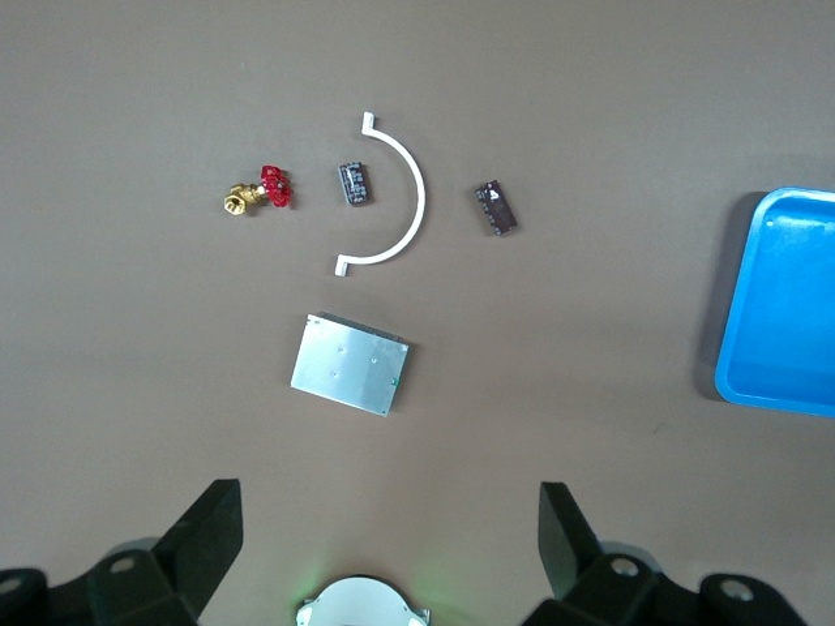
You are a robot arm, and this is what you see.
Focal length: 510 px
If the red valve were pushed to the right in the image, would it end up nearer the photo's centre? Yes.
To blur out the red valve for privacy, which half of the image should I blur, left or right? Left.
